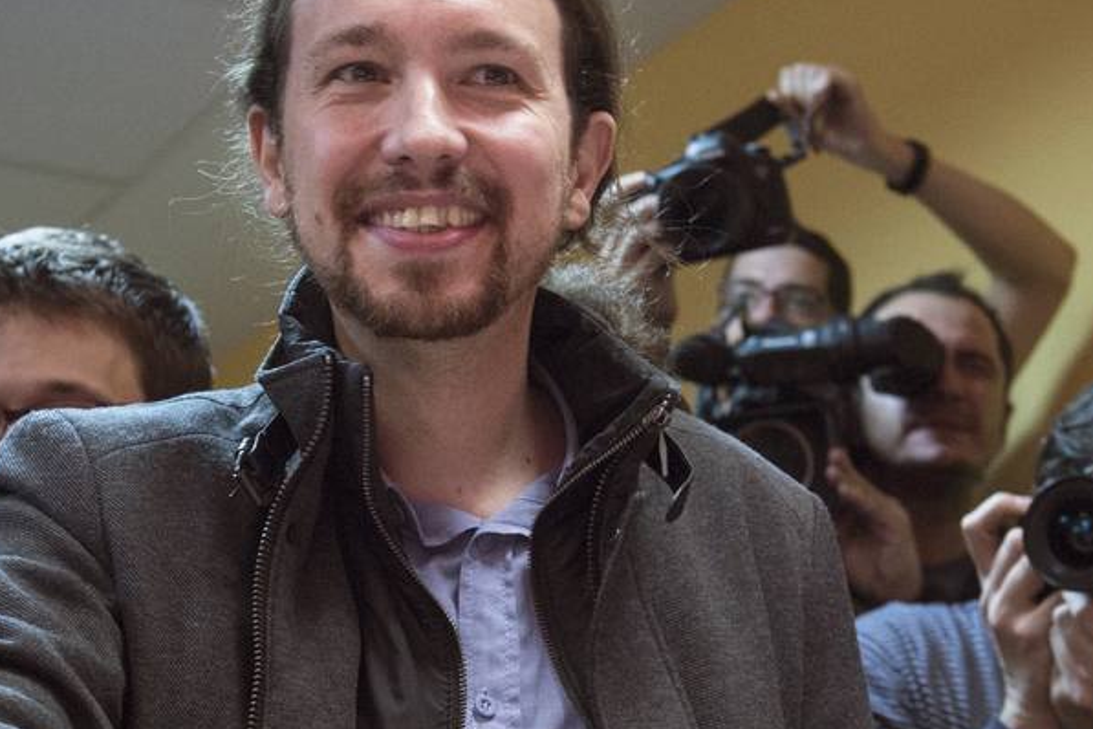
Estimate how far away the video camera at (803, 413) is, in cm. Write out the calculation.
Endpoints: (670, 369), (940, 369)
Actual span: about 27.2 cm
Apparent span = 940 - 670 = 270 px
Focal length: about 2480 px
Depth = focal length * actual span / apparent span = 2480 * 27.2 / 270 = 249.8 cm
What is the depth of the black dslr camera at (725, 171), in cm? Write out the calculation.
Endpoints: (654, 197), (800, 151)
Actual span: about 14.5 cm
Apparent span = sqrt((800 - 654)^2 + (197 - 151)^2) = 153 px
Depth = focal length * actual span / apparent span = 2480 * 14.5 / 153 = 235.0 cm
